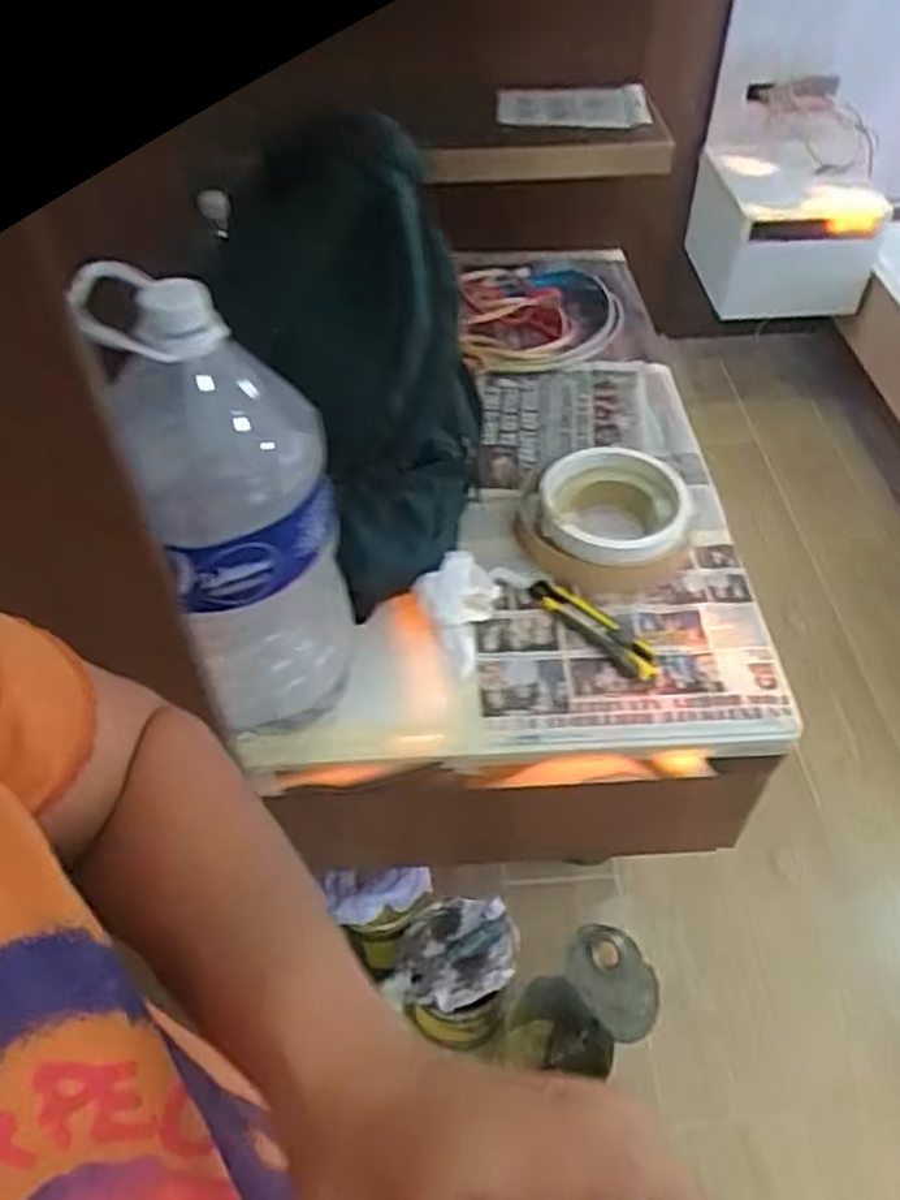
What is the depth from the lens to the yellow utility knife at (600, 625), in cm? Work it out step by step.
Opposite edges: (535, 580), (656, 678)
True size across the view: about 15.9 cm
Size in pixels = sqrt((656 - 535)^2 + (678 - 580)^2) = 156 px
Focal length: about 880 px
Depth = focal length * true size / size in pixels = 880 * 15.9 / 156 = 89.7 cm
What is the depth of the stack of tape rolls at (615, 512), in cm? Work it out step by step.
Opposite edges: (515, 519), (694, 519)
True size across the view: about 19.8 cm
Size in pixels = 694 - 515 = 179 px
Depth = focal length * true size / size in pixels = 880 * 19.8 / 179 = 97.3 cm
